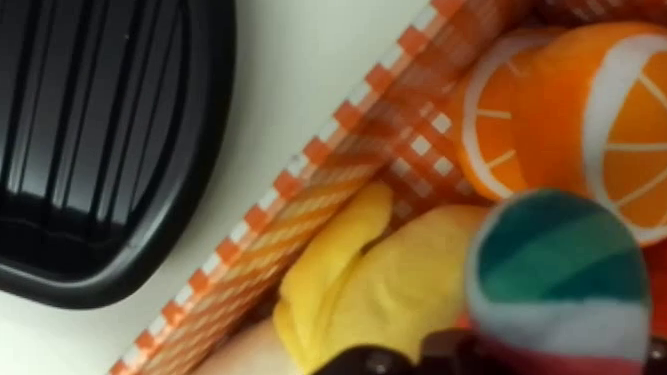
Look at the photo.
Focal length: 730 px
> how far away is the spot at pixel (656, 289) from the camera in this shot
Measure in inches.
Around 7.1 in.
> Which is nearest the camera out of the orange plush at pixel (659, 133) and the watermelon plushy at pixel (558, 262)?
That would be the watermelon plushy.
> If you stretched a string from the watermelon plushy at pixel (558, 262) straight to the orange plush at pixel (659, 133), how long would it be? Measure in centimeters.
About 5.8 cm apart.
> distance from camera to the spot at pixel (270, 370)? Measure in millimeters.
That's 217 mm.
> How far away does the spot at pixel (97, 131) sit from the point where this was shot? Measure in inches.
It's roughly 10.7 in from the lens.
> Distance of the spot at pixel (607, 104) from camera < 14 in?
Yes.
